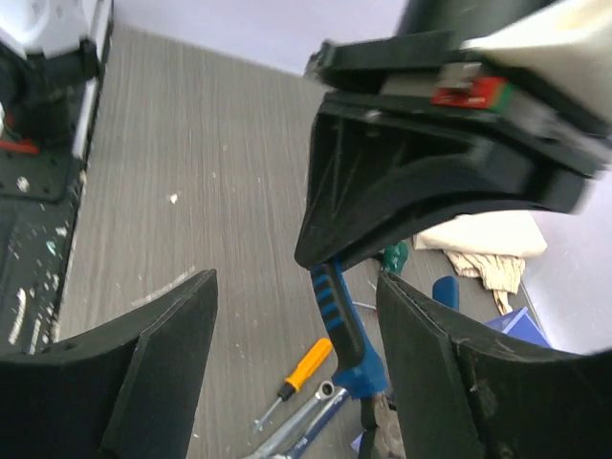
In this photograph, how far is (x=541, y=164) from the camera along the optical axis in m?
0.117

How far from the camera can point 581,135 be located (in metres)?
0.119

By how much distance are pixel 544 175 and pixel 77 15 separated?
379 mm

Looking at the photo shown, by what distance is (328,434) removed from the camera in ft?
1.319

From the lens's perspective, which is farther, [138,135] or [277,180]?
[277,180]

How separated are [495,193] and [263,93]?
1.909 feet

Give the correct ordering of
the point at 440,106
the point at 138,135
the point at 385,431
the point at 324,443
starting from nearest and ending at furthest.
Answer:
the point at 440,106 → the point at 385,431 → the point at 324,443 → the point at 138,135

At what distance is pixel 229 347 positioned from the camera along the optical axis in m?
0.407

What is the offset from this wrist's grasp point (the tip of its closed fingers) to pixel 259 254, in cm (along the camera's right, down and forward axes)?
(-5.1, 0.9, 33.1)

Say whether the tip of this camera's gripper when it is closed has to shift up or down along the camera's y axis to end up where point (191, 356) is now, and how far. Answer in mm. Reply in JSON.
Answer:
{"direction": "down", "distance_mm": 20}

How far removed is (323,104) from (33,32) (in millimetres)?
282

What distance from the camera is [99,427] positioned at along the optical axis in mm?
64

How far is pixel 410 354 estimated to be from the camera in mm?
102

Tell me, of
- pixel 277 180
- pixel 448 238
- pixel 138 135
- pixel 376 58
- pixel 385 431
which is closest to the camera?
pixel 376 58

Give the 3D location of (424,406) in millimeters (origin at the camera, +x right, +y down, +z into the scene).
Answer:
(30, 43, 92)

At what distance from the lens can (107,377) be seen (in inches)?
2.61

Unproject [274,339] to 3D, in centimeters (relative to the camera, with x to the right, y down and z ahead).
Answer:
(-3.0, 12.2, 43.2)

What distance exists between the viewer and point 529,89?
98 mm

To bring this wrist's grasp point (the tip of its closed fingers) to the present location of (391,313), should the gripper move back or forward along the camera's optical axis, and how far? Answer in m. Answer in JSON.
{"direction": "back", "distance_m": 0.026}

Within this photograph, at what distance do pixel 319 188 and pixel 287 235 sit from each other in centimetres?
32.5

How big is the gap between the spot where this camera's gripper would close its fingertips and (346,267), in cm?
5.4

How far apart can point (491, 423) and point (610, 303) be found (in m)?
0.686

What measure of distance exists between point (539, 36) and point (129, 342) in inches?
4.52

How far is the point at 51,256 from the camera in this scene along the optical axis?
378 millimetres

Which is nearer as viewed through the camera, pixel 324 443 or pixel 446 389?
pixel 446 389

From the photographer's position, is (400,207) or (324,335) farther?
(324,335)

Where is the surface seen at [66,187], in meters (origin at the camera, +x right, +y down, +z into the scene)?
(-0.263, -0.052, 0.417)
